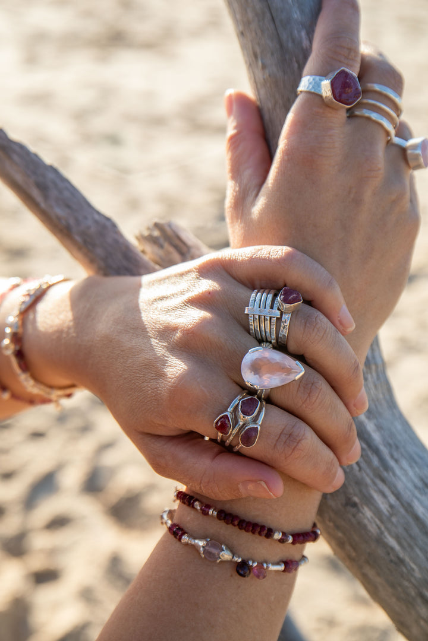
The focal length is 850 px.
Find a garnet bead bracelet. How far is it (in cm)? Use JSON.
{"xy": [226, 553], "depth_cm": 30.5}
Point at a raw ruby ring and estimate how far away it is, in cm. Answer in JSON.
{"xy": [333, 88], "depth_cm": 32.3}
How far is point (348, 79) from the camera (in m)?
0.323
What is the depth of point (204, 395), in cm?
30.7
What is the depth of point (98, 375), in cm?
34.0
